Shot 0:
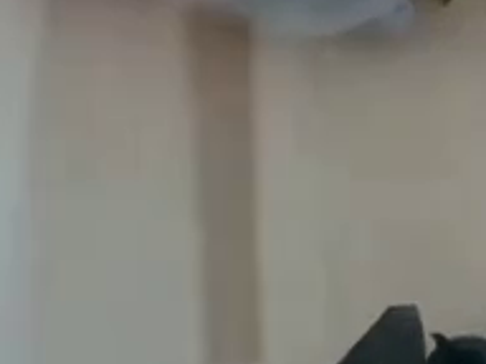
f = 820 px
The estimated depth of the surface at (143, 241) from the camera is 5 in.
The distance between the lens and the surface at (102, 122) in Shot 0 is 5 in.
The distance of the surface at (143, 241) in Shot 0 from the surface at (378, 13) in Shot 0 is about 2 in.
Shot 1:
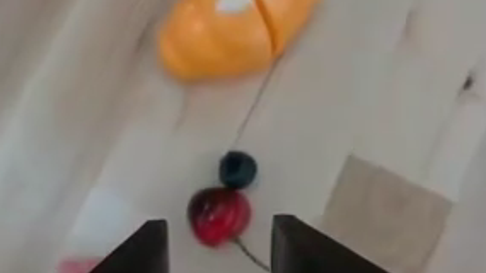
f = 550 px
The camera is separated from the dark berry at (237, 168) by 8 in.
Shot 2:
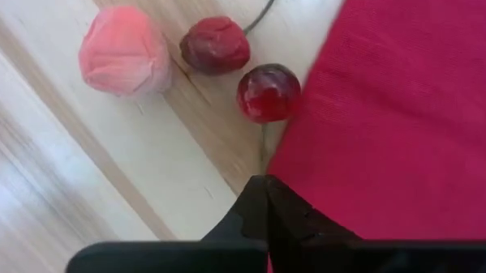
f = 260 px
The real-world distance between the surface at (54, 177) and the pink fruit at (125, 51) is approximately 3 in.
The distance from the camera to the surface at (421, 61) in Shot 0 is 5 in.
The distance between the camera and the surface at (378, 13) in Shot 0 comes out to 5 in.
